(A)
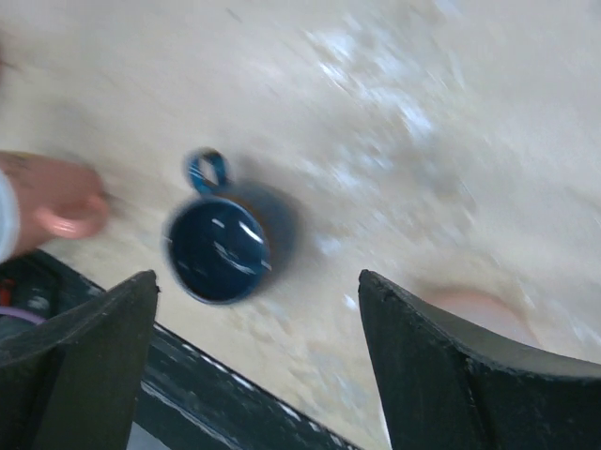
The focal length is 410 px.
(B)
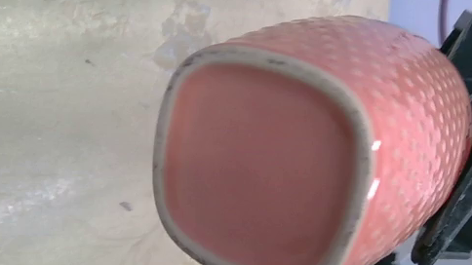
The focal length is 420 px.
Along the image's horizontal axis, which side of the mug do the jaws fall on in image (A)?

right

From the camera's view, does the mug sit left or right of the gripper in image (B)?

right

